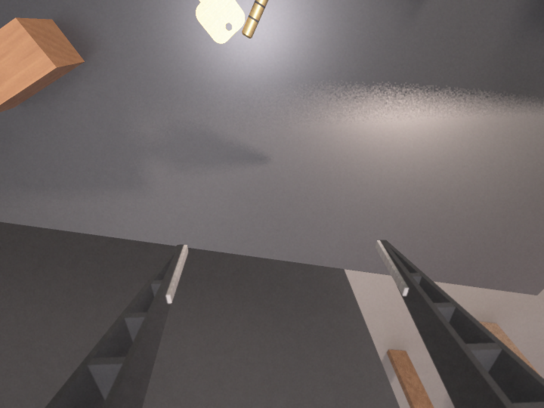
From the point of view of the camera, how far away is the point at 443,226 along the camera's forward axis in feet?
0.837

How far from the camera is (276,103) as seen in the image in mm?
192

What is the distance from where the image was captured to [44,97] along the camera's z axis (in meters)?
0.181

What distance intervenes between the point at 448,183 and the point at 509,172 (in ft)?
0.158

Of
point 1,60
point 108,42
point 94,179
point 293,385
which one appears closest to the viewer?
point 1,60

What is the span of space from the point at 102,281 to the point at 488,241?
2.025ft

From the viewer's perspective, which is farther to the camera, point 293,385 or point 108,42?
point 293,385

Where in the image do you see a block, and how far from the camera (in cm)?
(32, 59), 14.4 cm

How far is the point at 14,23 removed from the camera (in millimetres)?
137

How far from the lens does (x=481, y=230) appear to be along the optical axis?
26.1 cm

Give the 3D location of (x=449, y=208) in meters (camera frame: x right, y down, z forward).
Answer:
(0.147, 0.004, 0.246)

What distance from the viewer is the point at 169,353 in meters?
0.484

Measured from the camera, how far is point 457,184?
0.235 meters

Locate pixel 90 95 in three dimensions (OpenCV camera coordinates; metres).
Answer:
(-0.112, -0.067, 0.182)

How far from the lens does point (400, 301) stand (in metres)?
1.698

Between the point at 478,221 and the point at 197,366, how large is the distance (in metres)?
0.446

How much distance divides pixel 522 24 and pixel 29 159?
32.6 centimetres

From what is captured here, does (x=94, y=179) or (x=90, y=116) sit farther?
(x=94, y=179)
